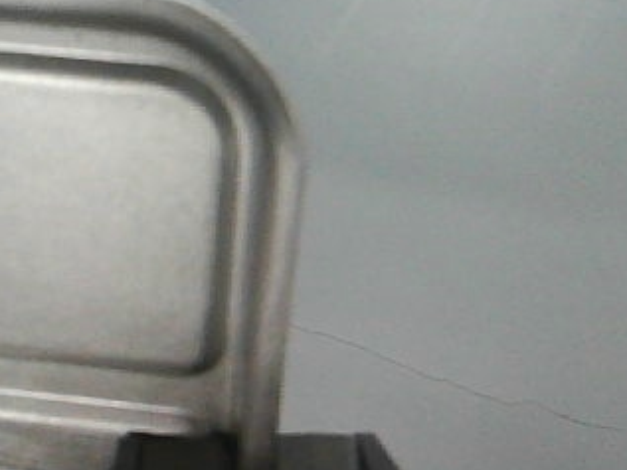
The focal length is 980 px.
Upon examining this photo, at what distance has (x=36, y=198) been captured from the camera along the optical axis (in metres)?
0.123

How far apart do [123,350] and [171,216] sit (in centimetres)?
2.0

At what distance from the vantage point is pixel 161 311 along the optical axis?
0.124m

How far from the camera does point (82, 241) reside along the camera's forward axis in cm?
12.5

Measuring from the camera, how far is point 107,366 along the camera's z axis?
0.126 metres

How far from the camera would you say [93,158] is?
0.386ft

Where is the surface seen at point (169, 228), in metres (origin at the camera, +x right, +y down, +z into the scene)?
(-0.018, -0.001, 0.119)

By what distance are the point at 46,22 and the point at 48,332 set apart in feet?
0.137

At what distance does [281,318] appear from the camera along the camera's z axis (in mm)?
118

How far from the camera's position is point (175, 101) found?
115 mm

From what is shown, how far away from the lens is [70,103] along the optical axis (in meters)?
0.116

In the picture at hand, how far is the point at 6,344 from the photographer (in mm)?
129

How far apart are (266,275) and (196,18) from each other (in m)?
0.031

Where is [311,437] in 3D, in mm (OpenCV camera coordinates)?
(0, 22, 108)

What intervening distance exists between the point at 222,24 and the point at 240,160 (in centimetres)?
1.6

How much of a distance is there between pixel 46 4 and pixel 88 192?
24 millimetres

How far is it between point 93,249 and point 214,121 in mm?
25

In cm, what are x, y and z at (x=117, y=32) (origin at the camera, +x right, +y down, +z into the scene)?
(-2.3, -2.4, 11.1)
